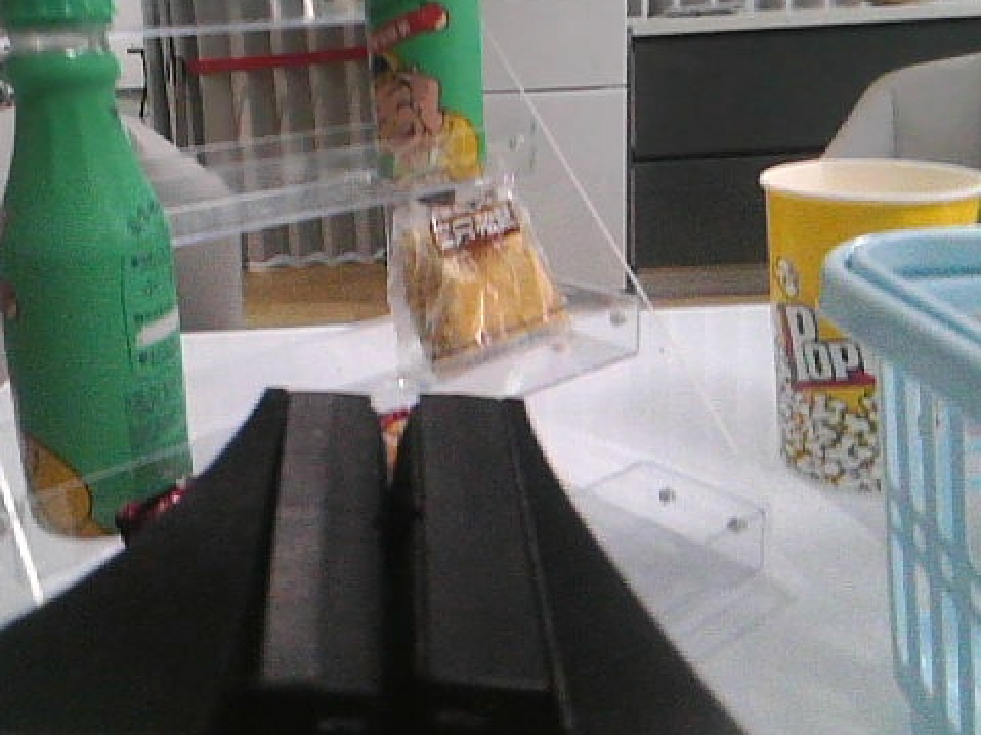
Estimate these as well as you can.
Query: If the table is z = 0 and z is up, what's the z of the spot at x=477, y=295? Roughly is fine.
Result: 0.15 m
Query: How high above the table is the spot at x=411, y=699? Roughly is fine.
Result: 0.25 m
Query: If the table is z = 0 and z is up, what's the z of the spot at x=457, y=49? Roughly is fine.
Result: 0.27 m
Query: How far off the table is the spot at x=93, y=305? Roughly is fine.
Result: 0.20 m
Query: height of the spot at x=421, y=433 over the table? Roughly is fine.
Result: 0.25 m
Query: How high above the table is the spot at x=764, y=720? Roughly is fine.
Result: 0.00 m
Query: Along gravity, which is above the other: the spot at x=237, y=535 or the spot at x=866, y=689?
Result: the spot at x=237, y=535
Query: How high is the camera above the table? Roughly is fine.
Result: 0.30 m
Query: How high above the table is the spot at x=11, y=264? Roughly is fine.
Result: 0.21 m
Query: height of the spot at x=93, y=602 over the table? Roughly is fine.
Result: 0.25 m
